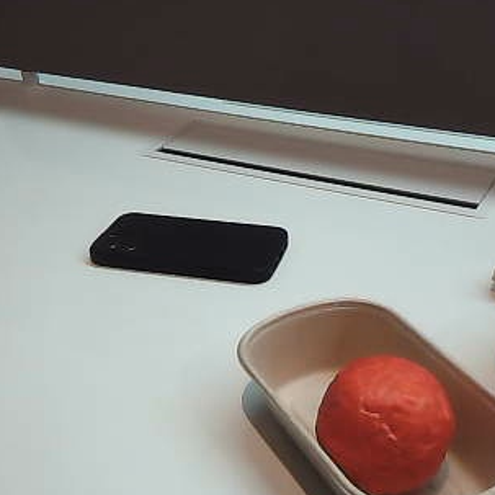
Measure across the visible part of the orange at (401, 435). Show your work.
True size ≈ 7.3 cm
Opposite edges: (338, 372), (437, 471)
Size in pixels = √((437 - 338)² + (471 - 372)²) = 140 px
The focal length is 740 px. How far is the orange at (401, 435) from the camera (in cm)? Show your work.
Depth = focal length × true size / size in pixels = 740 × 7.3 / 140 = 38.6 cm
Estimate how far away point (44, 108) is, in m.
0.991
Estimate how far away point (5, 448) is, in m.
0.464
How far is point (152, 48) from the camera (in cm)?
92.1
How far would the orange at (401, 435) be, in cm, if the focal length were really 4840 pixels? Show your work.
Depth = focal length × true size / size in pixels = 4840 × 7.3 / 140 = 252.4 cm
